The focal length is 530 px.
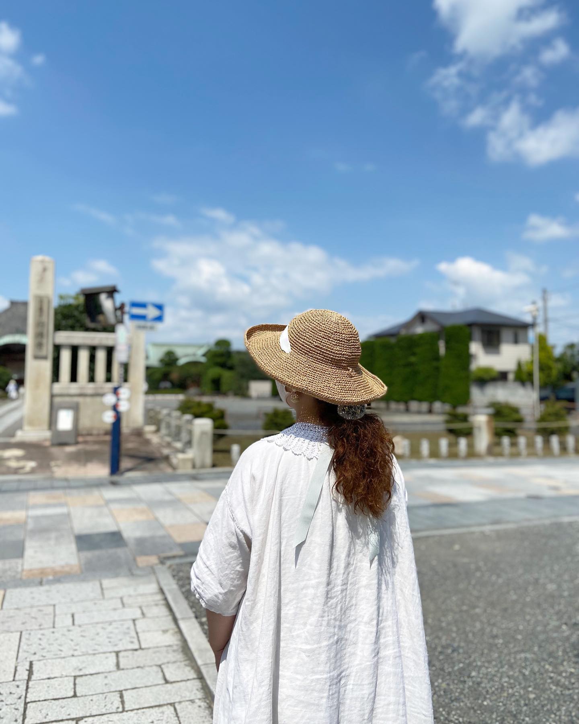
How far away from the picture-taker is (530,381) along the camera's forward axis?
4300cm

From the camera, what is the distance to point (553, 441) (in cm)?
1548

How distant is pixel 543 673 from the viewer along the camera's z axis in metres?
3.59

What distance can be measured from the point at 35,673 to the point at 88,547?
2.58 m

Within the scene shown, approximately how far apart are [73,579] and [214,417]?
408 inches

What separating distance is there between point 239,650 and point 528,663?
3.05 meters

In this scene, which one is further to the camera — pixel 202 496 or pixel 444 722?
pixel 202 496

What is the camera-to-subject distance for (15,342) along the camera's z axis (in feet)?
143

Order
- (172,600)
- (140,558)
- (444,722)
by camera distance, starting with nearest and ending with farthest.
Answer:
(444,722) → (172,600) → (140,558)

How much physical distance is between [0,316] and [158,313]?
49.3 metres

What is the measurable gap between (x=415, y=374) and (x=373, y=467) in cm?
3643

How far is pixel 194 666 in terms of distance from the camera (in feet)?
10.9

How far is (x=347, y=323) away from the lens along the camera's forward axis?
168cm

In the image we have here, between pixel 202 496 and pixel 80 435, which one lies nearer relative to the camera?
pixel 202 496

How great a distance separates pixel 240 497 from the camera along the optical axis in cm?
156

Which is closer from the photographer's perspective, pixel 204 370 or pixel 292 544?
pixel 292 544

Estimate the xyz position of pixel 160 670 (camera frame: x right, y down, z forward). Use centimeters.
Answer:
(-79, 188, 326)

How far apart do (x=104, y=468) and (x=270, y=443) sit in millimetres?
9887

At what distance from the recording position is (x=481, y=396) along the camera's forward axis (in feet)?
143

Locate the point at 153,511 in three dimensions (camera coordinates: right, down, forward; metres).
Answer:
(-1.88, 2.07, 7.42)

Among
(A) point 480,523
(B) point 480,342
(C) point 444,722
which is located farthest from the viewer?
(B) point 480,342

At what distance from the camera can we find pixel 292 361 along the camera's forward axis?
165cm

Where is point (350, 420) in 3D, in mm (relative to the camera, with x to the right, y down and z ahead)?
(188, 179, 1646)
